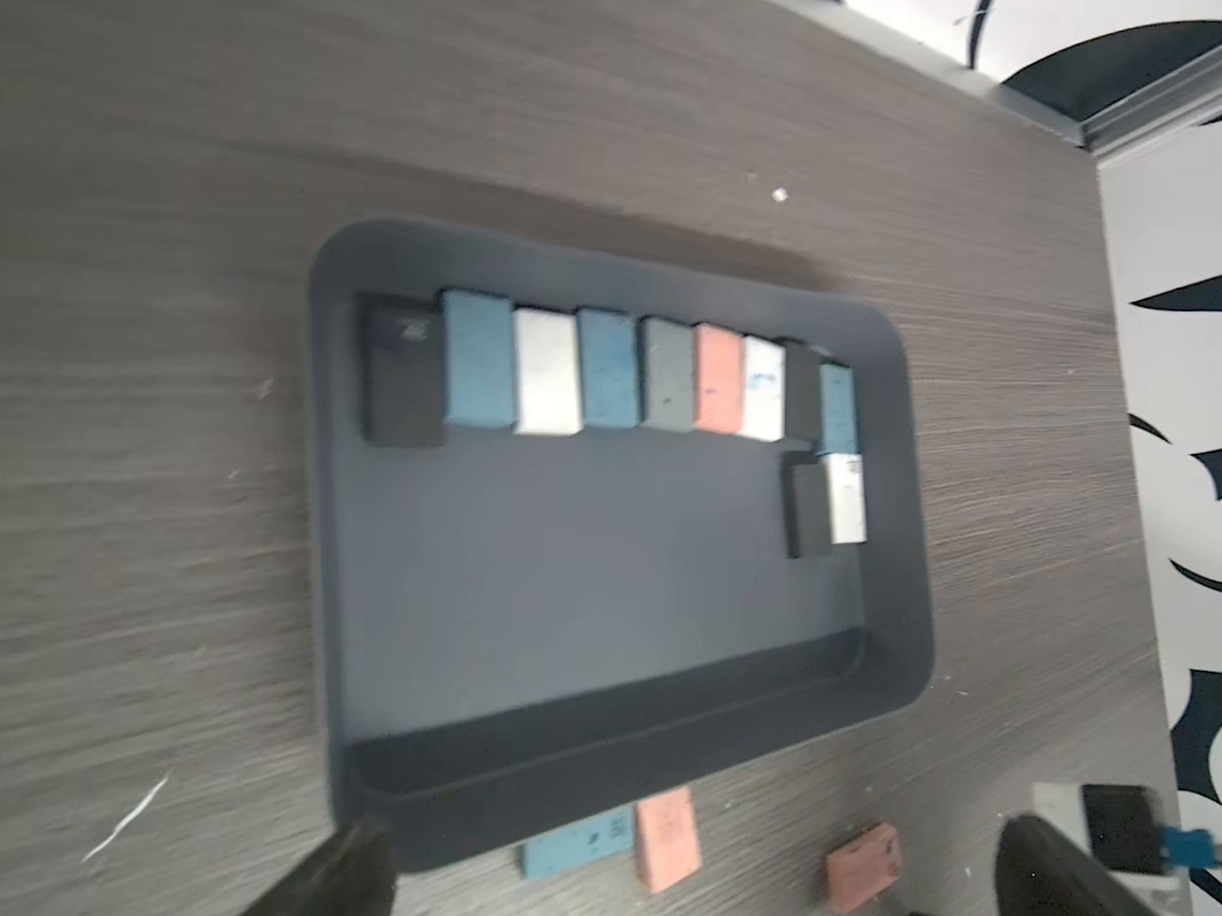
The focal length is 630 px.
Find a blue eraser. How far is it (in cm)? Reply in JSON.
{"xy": [480, 315], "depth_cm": 23.5}
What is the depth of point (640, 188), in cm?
29.7
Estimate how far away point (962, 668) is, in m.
0.402
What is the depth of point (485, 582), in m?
0.237
